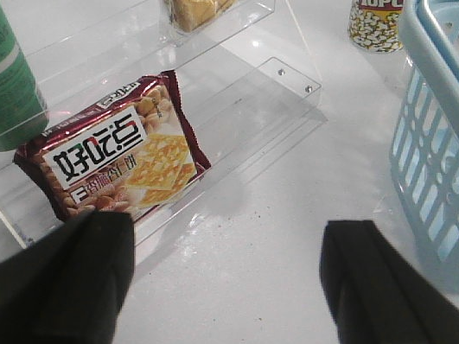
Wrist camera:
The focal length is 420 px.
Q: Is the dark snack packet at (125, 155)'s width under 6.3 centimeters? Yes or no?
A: no
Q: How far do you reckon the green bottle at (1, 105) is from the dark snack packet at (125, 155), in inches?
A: 3.9 inches
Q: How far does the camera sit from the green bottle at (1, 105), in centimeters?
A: 31.8 centimeters
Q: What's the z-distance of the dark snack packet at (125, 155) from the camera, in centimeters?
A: 36.0 centimeters
